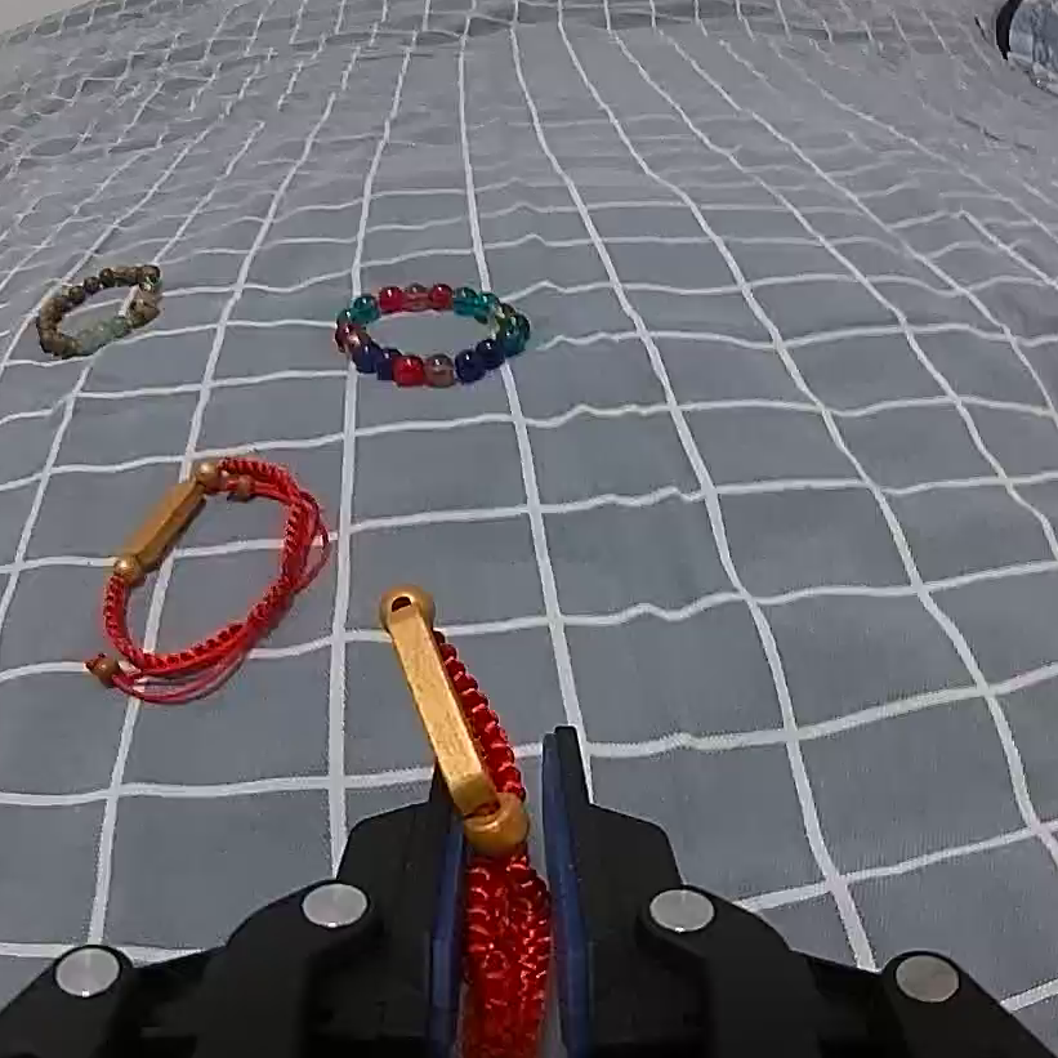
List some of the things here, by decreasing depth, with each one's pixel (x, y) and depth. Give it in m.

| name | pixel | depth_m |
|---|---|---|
| brown bead bracelet | [144, 280] | 0.290 |
| multicolored bead bracelet | [510, 327] | 0.256 |

